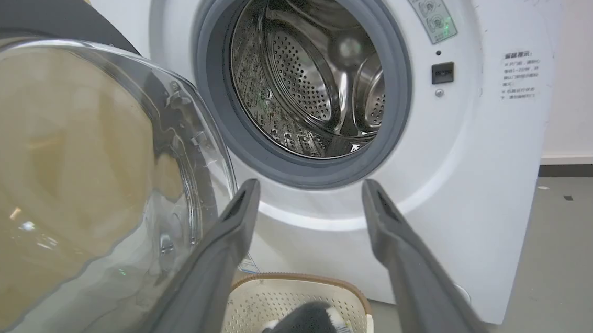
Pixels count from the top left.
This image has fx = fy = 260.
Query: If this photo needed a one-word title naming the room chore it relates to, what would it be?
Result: Laundry
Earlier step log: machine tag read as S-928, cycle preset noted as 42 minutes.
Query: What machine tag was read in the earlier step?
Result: The machine tag was read as S-928.
Query: I want the one farther from the camera, the point at (x=301, y=331) or the steel drum at (x=312, y=76).
Result: the steel drum
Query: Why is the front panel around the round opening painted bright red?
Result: It isn't red; it's white.
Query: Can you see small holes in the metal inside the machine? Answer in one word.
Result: Yes
